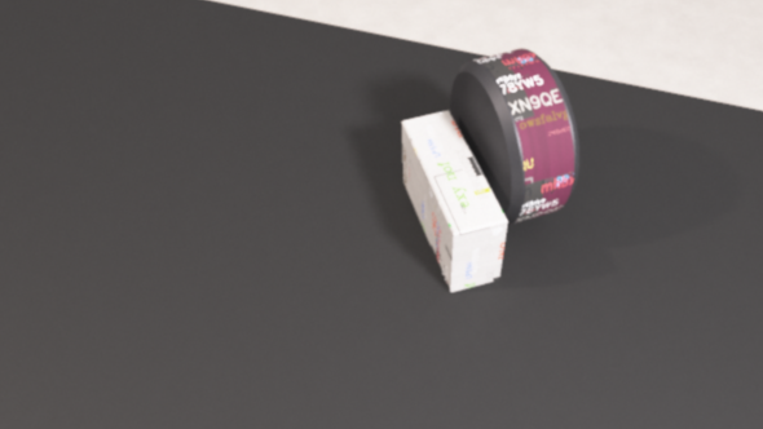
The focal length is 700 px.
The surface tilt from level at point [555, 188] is 86 degrees.
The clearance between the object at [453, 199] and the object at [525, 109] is 0.5 cm.
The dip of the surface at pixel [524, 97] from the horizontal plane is 21 degrees.
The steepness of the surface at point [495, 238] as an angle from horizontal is 90 degrees.
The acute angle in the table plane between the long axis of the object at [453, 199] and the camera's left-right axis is 74 degrees.
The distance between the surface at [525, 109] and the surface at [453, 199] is 5.2 cm.
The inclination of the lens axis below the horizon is 49 degrees.
